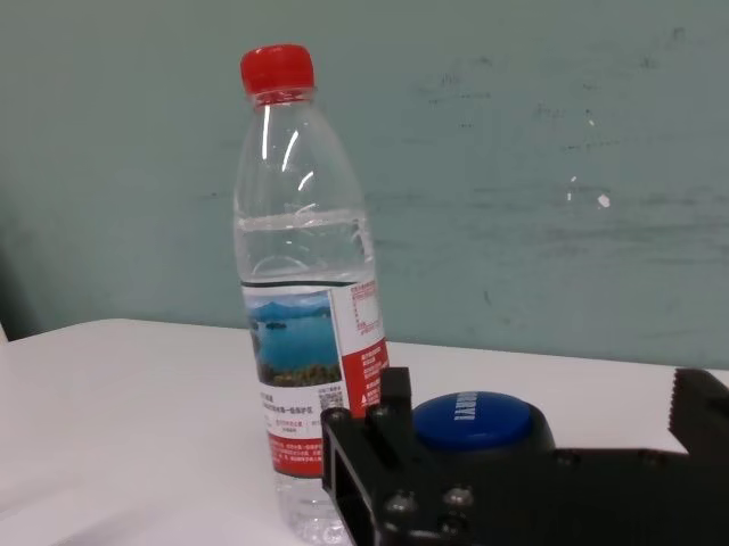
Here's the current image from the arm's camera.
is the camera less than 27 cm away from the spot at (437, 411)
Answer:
Nope.
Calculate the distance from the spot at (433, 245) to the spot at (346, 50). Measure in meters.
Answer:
Approximately 0.193 m.
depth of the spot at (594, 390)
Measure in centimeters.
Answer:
That's 47.4 cm.
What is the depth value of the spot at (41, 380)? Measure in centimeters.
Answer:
Roughly 68.5 cm from the viewpoint.
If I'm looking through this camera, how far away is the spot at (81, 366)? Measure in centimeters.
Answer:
Roughly 71.9 cm from the viewpoint.
